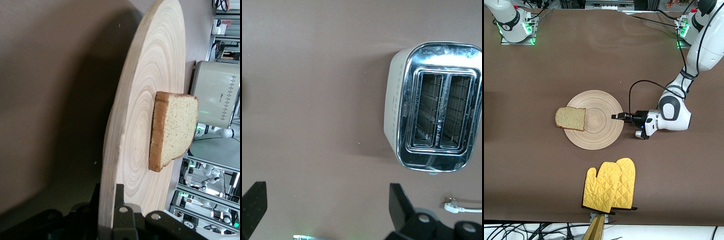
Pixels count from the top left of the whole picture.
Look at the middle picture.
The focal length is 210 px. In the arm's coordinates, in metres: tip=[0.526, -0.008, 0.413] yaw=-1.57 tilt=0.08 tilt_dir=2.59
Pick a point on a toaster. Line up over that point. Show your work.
Toaster: pixel (439, 108)
Spot straight below the gripper: (344, 105)
Gap right in the picture ≈ 0.183 m
Gap up in the picture ≈ 0.022 m
Picture right, in the arm's axes = (cos(yaw), sin(yaw)) = (cos(-1.57), sin(-1.57)) = (0.001, -1.000)
Picture up, in the arm's axes = (-sin(yaw), cos(yaw)) = (1.000, 0.001)
Move = gap right × picture right + gap up × picture up = 0.183 × (0.001, -1.000) + 0.022 × (1.000, 0.001) = (0.022, -0.183) m
Target = tip + move = (0.526, -0.008) + (0.022, -0.183) = (0.548, -0.191) m
Length of the move = √(0.022² + (-0.183)²) = 0.184 m
Lined up already (within 0.02 m)? 0.184 ≥ 0.02, so no
